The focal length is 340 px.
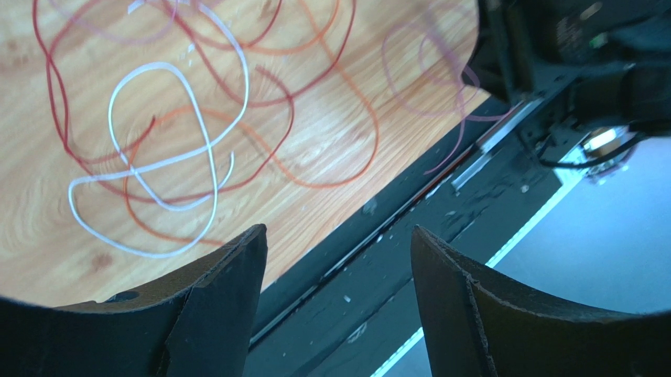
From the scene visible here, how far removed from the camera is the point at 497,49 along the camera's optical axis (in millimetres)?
252

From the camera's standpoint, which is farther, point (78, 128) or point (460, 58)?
point (460, 58)

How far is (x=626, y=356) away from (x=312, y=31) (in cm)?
33.3

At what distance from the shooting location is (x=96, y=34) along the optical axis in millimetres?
269

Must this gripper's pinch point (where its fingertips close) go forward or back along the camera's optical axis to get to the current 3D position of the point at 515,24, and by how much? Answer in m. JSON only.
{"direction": "forward", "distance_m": 0.076}

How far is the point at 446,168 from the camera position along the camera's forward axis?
38.4 centimetres

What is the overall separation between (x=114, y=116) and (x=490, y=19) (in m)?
0.302

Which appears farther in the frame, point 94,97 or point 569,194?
point 569,194

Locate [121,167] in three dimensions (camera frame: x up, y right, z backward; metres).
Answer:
(0.020, -0.184, -0.284)

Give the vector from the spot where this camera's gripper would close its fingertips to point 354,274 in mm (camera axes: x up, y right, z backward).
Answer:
(-69, 15, -209)

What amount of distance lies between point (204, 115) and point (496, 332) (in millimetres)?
293

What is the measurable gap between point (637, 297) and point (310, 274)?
0.488 m

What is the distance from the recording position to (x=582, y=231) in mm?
444

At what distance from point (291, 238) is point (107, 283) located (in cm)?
16.2

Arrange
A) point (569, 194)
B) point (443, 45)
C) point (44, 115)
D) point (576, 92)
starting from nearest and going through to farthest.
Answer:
point (44, 115) < point (443, 45) < point (576, 92) < point (569, 194)

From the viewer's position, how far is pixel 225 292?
92mm

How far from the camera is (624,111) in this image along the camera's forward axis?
0.353 metres

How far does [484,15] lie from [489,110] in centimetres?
16.1

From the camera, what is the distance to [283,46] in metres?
0.313

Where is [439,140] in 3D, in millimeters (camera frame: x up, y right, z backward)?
(57, 109, -374)

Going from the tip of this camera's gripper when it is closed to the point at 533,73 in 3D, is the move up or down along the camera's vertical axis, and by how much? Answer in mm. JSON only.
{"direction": "up", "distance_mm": 104}

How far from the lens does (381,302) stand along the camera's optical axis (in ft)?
1.206

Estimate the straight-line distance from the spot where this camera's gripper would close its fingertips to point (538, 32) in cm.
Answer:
19.5

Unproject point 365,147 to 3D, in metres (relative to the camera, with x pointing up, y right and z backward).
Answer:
(0.045, 0.026, -0.348)

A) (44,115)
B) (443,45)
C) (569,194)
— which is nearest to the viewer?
(44,115)

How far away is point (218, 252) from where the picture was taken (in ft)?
0.352

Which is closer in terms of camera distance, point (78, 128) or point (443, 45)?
point (78, 128)
